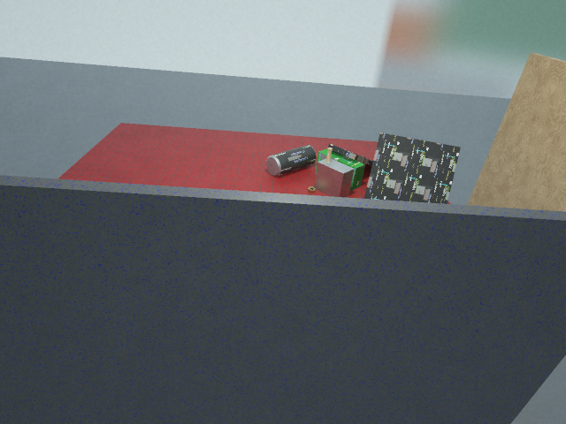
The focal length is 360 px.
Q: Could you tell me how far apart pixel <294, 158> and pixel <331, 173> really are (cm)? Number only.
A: 12.6
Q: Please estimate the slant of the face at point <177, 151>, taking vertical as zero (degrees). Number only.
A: 90
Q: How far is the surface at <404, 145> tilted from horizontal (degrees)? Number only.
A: 55
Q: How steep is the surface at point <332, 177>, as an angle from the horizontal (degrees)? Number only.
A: 90
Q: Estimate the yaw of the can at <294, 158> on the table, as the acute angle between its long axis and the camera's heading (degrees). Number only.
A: 44
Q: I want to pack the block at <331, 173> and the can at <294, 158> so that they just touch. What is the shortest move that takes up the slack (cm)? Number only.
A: 7.6
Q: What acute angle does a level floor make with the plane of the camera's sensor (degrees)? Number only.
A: 58
